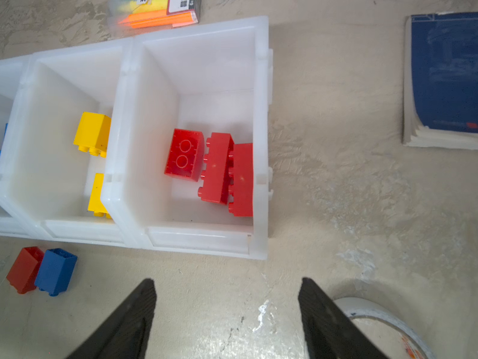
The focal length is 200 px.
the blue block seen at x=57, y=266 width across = 36 mm
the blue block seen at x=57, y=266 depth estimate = 234 mm
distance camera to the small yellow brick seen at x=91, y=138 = 232 mm
